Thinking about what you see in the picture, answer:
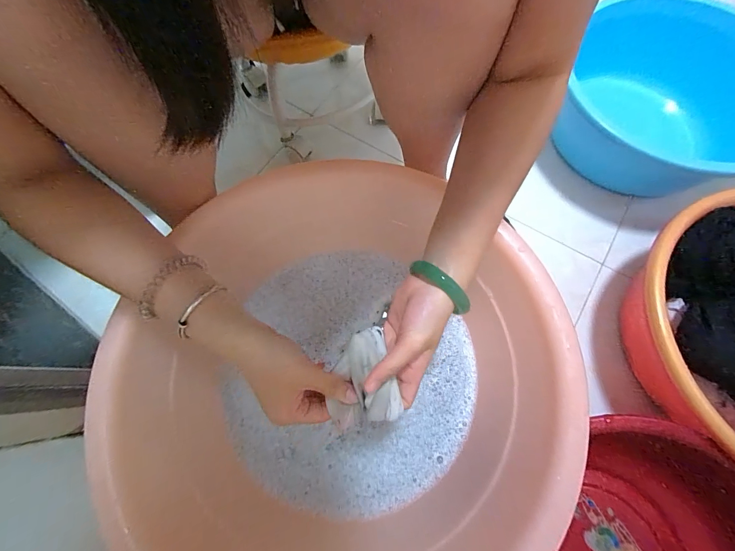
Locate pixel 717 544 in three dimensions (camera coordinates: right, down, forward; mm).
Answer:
(402, 309, 363)

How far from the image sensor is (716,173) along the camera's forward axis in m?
0.47

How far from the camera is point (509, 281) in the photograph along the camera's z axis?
350 mm

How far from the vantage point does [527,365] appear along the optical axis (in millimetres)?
335

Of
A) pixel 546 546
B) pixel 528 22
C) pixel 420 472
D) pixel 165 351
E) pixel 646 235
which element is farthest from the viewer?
pixel 646 235

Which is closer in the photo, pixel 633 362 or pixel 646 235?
pixel 633 362

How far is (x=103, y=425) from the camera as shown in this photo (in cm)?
28.9

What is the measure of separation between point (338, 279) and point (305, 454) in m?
0.24

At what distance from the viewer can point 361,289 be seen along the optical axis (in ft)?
1.55

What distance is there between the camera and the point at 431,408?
0.42 m

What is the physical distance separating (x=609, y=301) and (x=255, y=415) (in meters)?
0.56

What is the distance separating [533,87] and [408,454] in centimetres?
41.5

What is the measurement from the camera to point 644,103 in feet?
2.10

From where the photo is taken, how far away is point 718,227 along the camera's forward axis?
393mm

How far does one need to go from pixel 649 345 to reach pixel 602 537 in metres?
0.25

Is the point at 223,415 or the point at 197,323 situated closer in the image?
the point at 197,323

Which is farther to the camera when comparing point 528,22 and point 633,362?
point 633,362

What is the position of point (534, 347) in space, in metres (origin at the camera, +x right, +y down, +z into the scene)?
(0.172, 0.075, 0.326)

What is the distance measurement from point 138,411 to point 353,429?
240mm

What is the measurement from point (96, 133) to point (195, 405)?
0.30 metres

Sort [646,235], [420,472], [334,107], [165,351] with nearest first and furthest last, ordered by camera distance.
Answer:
[165,351], [420,472], [646,235], [334,107]

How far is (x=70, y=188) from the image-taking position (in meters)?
0.24

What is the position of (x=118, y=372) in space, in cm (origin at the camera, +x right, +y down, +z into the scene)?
(-24.1, 9.4, 30.6)
